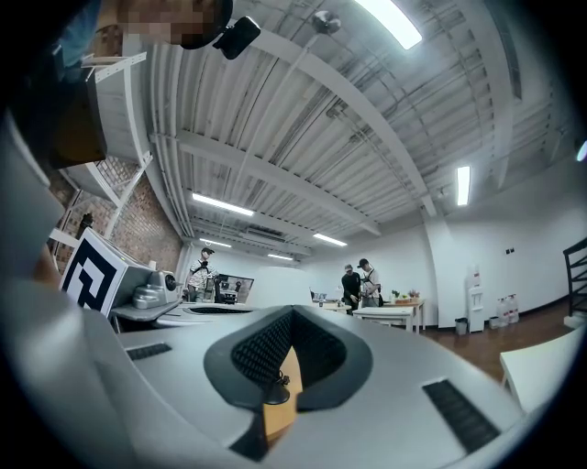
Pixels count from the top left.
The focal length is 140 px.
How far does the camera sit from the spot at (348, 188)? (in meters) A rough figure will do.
Estimated at 2.52 meters.
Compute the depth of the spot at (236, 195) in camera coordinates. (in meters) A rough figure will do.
Looks like 2.97 meters.
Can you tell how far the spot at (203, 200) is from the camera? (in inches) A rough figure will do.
Around 86 inches.
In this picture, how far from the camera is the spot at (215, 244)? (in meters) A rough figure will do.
Roughly 4.26 meters from the viewpoint.
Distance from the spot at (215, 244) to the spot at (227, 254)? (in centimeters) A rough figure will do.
52 centimeters
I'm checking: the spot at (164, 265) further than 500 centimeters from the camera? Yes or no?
No
